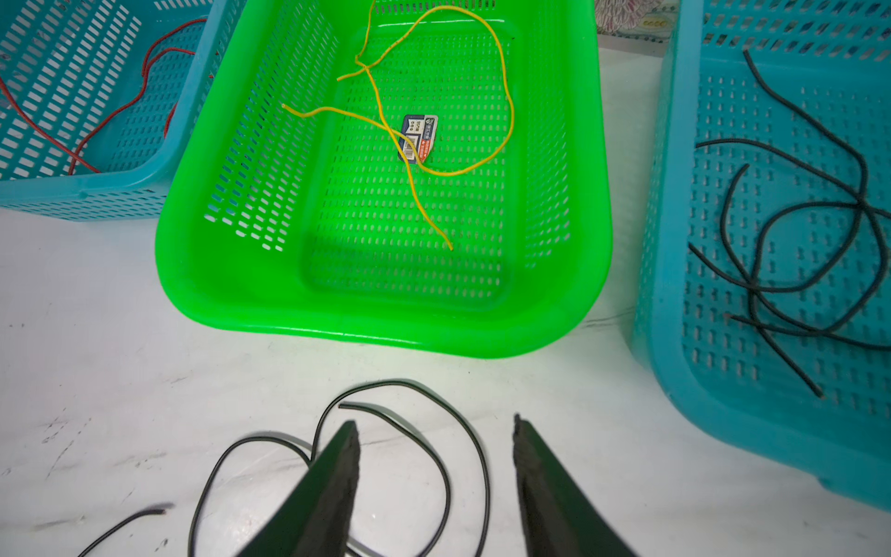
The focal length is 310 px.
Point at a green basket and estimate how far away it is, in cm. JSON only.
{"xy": [385, 332], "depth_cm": 15.6}
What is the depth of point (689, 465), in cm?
20.3
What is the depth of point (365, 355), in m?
0.250
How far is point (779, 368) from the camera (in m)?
0.209
